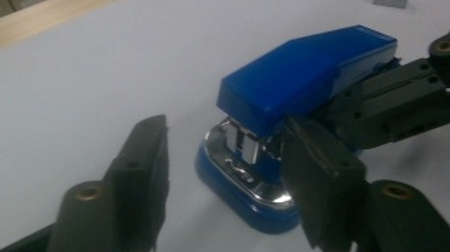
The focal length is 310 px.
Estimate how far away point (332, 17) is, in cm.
24.0
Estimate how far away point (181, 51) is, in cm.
22.1
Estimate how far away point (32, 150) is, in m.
0.17
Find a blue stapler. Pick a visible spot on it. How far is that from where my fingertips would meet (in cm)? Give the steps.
Where the fingertips would meet: at (221, 141), depth ≈ 11.4 cm
Blue stapler: at (288, 81), depth ≈ 10.9 cm
Forward = object depth - fingertip depth = 10.9 - 11.4 = -0.5 cm
Right of the fingertips ≈ 2.3 cm
Down from the fingertips ≈ -2.1 cm
Total distance = √(forward² + right² + down²) = √((-0.5)² + 2.3² + (-2.1)²) = 3.2 cm
